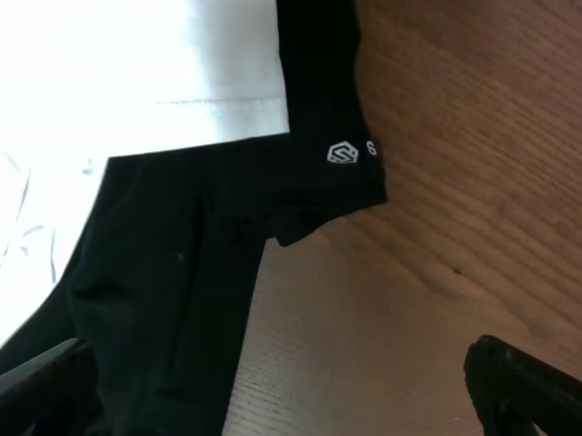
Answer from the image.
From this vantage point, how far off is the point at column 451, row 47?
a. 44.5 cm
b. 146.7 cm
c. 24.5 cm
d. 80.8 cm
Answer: c
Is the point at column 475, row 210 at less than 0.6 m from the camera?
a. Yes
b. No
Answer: a
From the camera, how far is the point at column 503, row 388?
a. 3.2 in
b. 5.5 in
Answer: a
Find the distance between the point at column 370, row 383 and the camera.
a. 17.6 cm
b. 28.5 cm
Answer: b
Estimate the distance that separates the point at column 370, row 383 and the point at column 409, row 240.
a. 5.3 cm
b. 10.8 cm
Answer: b
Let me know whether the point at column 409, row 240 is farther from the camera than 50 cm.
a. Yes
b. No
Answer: b
